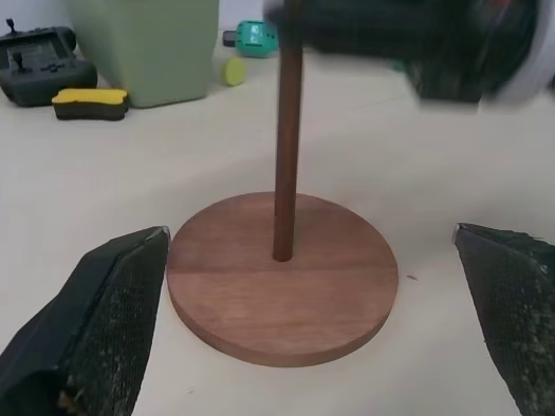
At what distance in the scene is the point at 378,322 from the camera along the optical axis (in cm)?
21.9

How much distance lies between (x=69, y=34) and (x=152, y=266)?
1.821ft

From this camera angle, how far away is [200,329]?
0.212 m

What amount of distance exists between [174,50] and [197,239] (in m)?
0.259

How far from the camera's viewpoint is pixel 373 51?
0.162 metres

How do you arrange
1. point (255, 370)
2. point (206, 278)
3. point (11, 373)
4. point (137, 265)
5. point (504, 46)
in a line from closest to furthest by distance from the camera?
point (11, 373) → point (137, 265) → point (504, 46) → point (255, 370) → point (206, 278)

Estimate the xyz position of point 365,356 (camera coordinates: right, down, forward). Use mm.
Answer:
(44, 75, 213)

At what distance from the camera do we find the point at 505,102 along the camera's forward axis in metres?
0.170

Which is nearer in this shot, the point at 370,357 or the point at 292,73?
the point at 292,73

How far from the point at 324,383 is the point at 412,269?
0.338 ft

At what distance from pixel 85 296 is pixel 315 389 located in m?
0.156

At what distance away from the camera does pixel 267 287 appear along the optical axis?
234mm

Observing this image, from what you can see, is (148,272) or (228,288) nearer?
(148,272)

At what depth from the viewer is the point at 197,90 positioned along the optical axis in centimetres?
48.1

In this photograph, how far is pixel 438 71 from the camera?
165 mm

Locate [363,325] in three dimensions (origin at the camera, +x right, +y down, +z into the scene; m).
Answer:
(0.044, 0.061, 0.217)

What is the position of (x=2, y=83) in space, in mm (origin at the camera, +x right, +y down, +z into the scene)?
(-282, -128, 427)

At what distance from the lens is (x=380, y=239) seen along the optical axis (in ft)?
0.897

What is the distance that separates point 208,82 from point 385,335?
36.3cm

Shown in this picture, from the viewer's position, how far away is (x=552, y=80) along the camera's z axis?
16.8 cm

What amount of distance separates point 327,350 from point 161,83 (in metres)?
0.352

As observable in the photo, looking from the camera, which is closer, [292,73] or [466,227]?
[466,227]

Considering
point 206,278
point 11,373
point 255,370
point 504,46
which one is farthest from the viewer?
point 206,278
